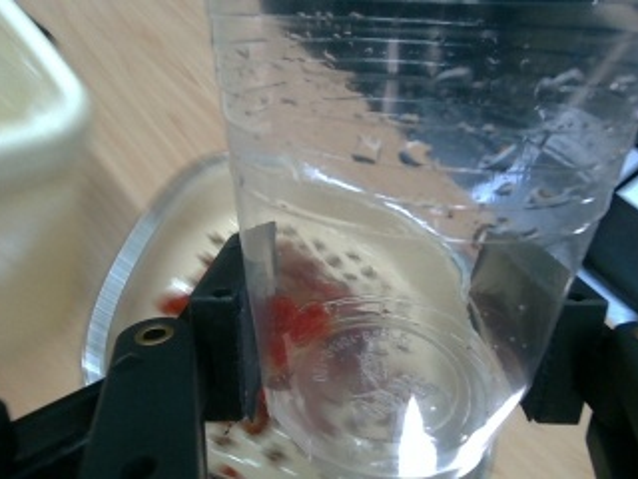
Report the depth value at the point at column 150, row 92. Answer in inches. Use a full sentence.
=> The point at column 150, row 92 has a depth from the camera of 16.2 inches.
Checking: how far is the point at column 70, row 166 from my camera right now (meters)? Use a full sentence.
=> The camera sees the point at column 70, row 166 at a depth of 0.167 meters.
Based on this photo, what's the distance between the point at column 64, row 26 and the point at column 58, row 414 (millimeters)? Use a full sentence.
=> The distance of the point at column 64, row 26 from the point at column 58, row 414 is about 486 millimeters.
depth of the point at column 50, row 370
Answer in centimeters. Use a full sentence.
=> From where the picture was taken, the point at column 50, row 370 is about 23.5 centimeters away.
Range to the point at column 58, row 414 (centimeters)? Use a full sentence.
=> From the viewpoint of this photo, the point at column 58, row 414 is 6.4 centimeters away.
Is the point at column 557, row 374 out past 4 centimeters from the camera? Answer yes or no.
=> yes
